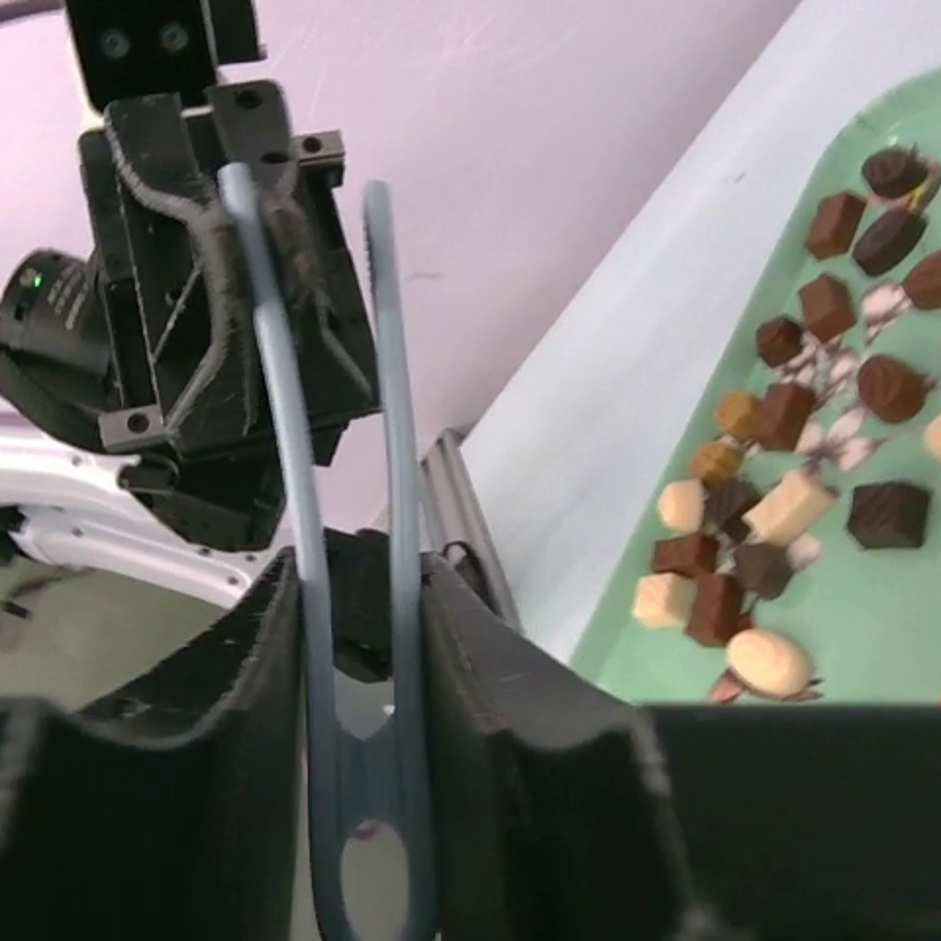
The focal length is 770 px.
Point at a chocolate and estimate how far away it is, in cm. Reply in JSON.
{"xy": [887, 518], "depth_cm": 31.4}
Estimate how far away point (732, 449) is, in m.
0.42
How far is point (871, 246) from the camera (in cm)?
39.0
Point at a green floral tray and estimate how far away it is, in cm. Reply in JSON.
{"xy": [869, 616], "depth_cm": 31.5}
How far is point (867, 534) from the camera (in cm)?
32.1
